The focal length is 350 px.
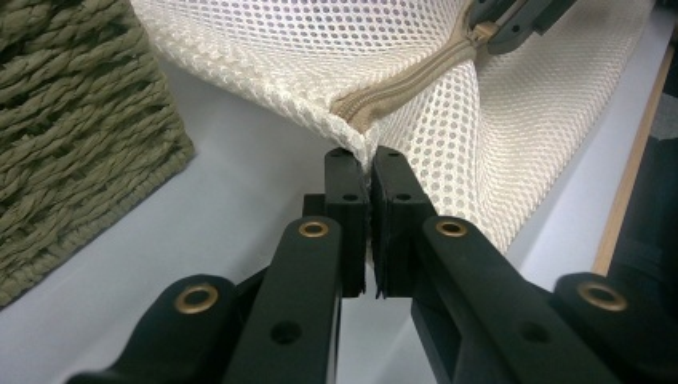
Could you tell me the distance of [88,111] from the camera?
10.0cm

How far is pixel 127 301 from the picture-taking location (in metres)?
0.118

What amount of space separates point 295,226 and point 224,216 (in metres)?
0.072

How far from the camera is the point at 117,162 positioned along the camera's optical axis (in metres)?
0.117

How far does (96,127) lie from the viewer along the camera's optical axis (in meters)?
0.106

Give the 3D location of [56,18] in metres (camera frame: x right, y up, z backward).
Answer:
(-0.066, 0.041, -0.080)

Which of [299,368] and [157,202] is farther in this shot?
[157,202]

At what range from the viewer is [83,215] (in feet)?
0.384

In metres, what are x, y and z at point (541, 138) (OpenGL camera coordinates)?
(0.097, 0.026, -0.166)

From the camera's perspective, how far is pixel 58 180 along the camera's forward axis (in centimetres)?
10.5

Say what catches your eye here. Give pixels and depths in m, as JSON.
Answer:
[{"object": "tan zipper", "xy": [408, 79], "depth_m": 0.131}]

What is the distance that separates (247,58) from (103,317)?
100 millimetres

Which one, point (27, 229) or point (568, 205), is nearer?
point (27, 229)

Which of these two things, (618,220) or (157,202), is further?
(618,220)

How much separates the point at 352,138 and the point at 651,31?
0.947 feet

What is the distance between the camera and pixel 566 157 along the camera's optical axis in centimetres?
16.5

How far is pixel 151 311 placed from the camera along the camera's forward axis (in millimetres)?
57

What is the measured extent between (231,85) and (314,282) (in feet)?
0.263
